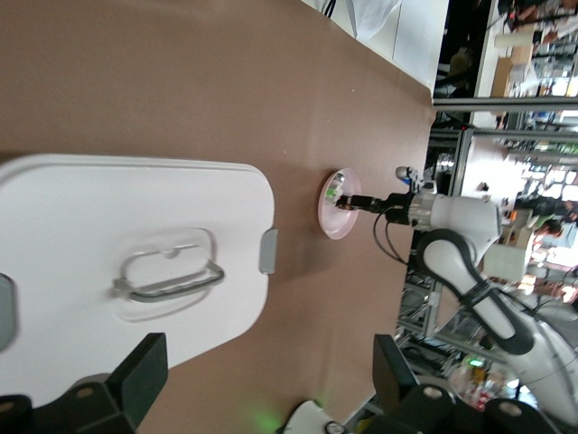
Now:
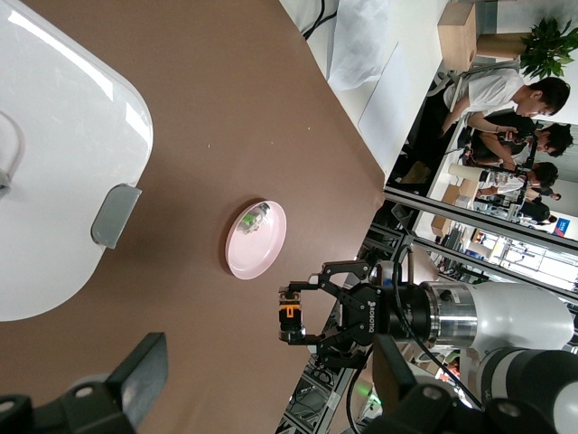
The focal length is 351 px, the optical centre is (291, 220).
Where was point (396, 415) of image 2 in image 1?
on the gripper
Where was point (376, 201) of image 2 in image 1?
[428, 116]
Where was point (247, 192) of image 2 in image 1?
[322, 169]
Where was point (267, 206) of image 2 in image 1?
[341, 175]
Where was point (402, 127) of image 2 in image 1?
[435, 33]
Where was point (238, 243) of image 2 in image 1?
[328, 213]
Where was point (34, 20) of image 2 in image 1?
[199, 166]
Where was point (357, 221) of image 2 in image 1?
[416, 144]
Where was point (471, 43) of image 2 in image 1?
out of view
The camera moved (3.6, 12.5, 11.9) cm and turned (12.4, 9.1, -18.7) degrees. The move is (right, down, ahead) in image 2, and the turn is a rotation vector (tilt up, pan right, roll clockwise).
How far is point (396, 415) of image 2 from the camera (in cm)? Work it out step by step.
Match in image 1: it moves with the camera, so can't triangulate
Depth by eye: about 9.1 cm
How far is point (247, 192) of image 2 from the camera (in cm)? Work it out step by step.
Match in image 1: (322, 169)
Lens distortion: small
Without the rotation = (322, 169) rotated by (-12.4, -9.1, 18.7) degrees = (269, 248)
Disparity in y = 248 - 192 = 56 px
Pixels from centre = 248 - 220 = 28 px
Depth = (focal length * move down - pixels from centre * move ahead) / disparity = (351 * 12.5 - 28 * 11.9) / 56 = (4387.5 - 333.2) / 56 = 4054.3 / 56 = 72.4 cm
